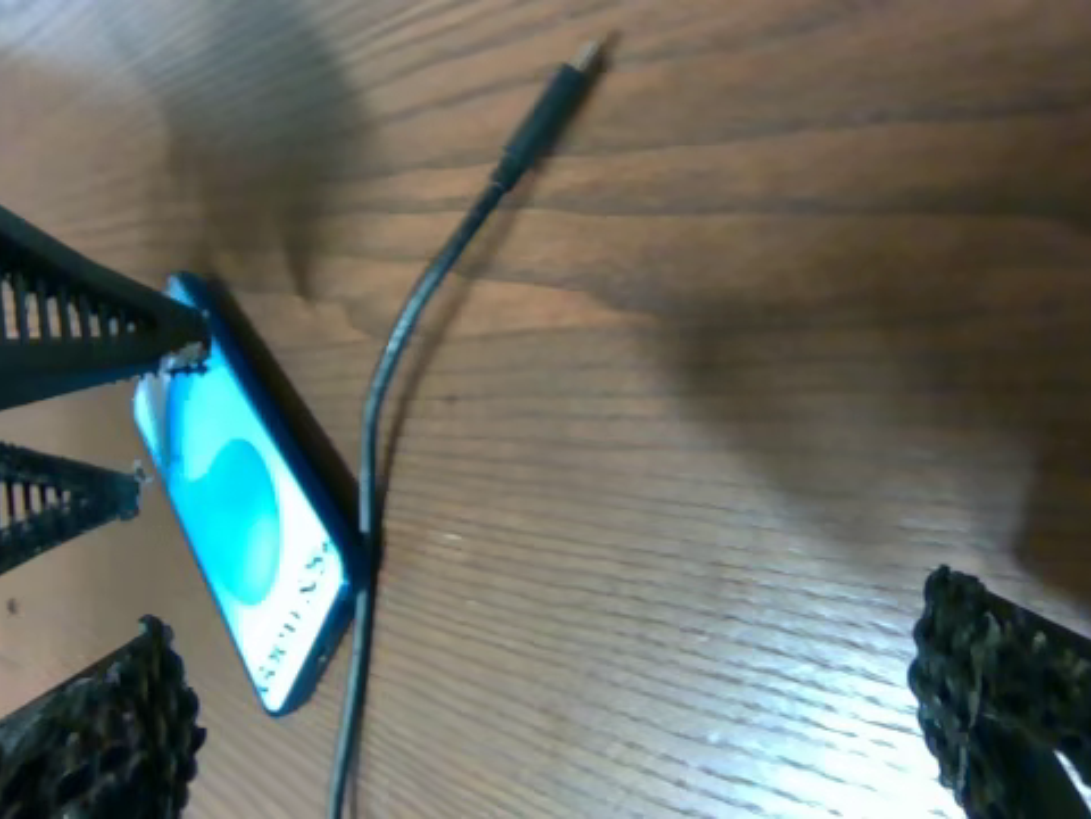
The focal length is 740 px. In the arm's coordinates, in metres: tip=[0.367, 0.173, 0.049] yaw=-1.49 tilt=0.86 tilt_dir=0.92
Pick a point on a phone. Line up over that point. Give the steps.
Phone: at (253, 474)
Spot straight below the gripper: (736, 615)
Offset right in the picture: about -0.159 m
Offset up in the picture: about 0.027 m
Picture right, in the arm's axes = (cos(yaw), sin(yaw)) = (cos(-1.49), sin(-1.49)) = (0.081, -0.997)
Picture up, in the arm's axes = (-sin(yaw), cos(yaw)) = (0.997, 0.081)
Move = offset right * picture right + offset up * picture up = -0.159 * (0.081, -0.997) + 0.027 * (0.997, 0.081) = (0.014, 0.161) m
Goal = tip + move = (0.367, 0.173) + (0.014, 0.161) = (0.381, 0.334) m
Distance to move = sqrt(0.014^2 + 0.161^2) = 0.162 m
Lined up to begin with (within 0.02 m)? 0.162 >= 0.02, so no
